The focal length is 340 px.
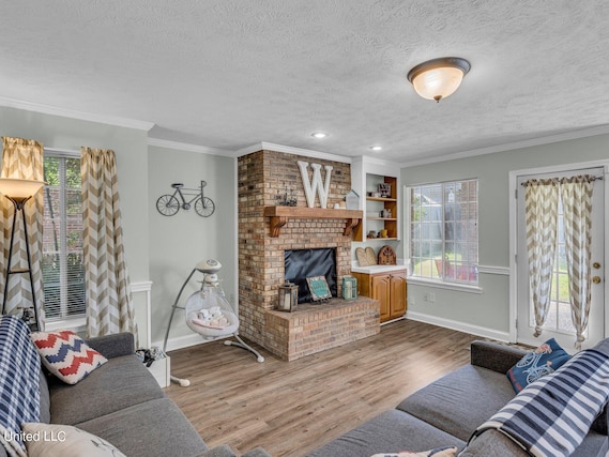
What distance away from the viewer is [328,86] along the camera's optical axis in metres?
2.46

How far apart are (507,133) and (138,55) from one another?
365 centimetres

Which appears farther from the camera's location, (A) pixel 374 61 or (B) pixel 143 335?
(B) pixel 143 335

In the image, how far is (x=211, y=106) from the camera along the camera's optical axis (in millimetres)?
2911

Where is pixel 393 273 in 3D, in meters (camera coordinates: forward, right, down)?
(5.18, 1.38, 0.69)

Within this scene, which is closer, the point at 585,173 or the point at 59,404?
the point at 59,404

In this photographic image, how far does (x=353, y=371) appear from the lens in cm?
345

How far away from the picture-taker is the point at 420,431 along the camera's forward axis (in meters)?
1.63

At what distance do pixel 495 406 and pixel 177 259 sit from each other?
3.64 m

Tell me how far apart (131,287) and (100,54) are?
2089mm

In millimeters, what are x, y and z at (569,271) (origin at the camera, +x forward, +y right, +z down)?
(3720, 2991, 483)

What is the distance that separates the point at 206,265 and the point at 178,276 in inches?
37.0

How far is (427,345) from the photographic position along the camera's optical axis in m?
4.19

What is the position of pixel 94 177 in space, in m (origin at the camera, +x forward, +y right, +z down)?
(3.11, -1.89, -0.46)

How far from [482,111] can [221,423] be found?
3.38 meters

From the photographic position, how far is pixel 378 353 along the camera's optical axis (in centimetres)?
393

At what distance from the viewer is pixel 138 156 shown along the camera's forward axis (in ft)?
11.2

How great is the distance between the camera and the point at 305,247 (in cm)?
455

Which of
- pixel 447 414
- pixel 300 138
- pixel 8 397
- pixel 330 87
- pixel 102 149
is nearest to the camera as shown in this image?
pixel 8 397

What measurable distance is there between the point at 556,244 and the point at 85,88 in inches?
193

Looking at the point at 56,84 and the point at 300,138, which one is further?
the point at 300,138

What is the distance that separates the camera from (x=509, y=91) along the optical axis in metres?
2.51

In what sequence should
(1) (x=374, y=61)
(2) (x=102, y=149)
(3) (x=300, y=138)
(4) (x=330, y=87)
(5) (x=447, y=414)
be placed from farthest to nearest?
(3) (x=300, y=138)
(2) (x=102, y=149)
(4) (x=330, y=87)
(1) (x=374, y=61)
(5) (x=447, y=414)
